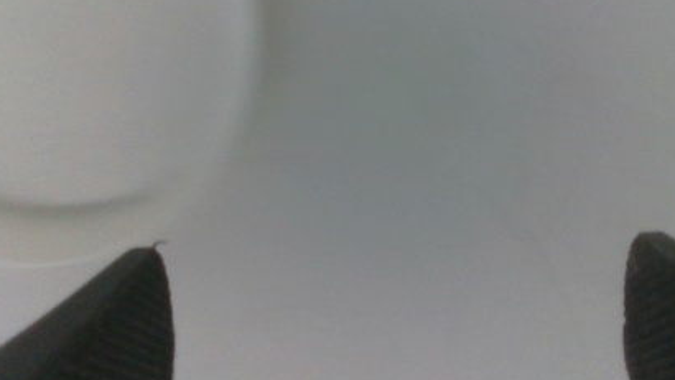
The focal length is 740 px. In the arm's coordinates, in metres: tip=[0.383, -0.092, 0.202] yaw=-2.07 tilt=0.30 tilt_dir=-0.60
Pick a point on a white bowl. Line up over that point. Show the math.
White bowl: at (22, 22)
Where the gripper would land: (374, 154)
Error right in the picture ≈ -0.136 m
Error up in the picture ≈ 0.057 m
Picture right, in the arm's axes = (cos(yaw), sin(yaw)) = (cos(-2.07), sin(-2.07)) = (-0.479, -0.878)
Picture up, in the arm's axes = (-sin(yaw), cos(yaw)) = (0.878, -0.479)
Move = error right * picture right + error up * picture up = -0.136 * (-0.479, -0.878) + 0.057 * (0.878, -0.479) = (0.115, 0.092) m
New position = tip + move = (0.383, -0.092) + (0.115, 0.092) = (0.498, 0.000) m
Distance to move = sqrt(0.115^2 + 0.092^2) = 0.147 m
Lined up already (within 0.02 m)? 0.147 >= 0.02, so no
